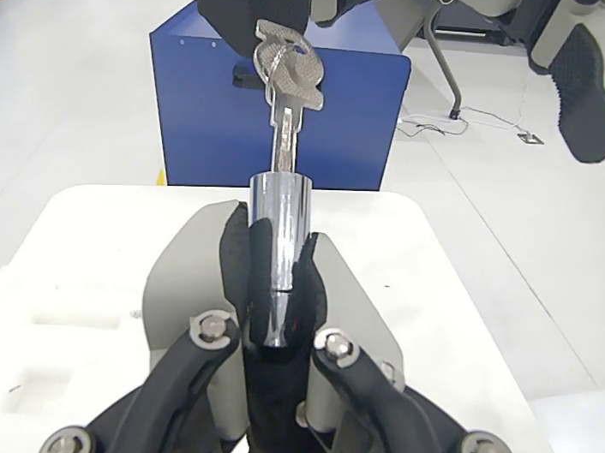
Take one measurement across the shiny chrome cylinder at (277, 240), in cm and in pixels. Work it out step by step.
True span: about 5.0 cm
Edges: (273, 346), (281, 171)
Apparent span = sqrt((281 - 273)^2 + (346 - 171)^2) = 175 px
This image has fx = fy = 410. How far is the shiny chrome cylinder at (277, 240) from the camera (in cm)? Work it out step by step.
Distance = focal length * true span / apparent span = 410 * 5.0 / 175 = 11.7 cm
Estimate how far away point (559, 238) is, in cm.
168.7
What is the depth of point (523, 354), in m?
1.237
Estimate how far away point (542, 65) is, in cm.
13.8
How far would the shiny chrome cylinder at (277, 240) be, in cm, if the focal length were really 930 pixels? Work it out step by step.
Distance = focal length * true span / apparent span = 930 * 5.0 / 175 = 26.6 cm
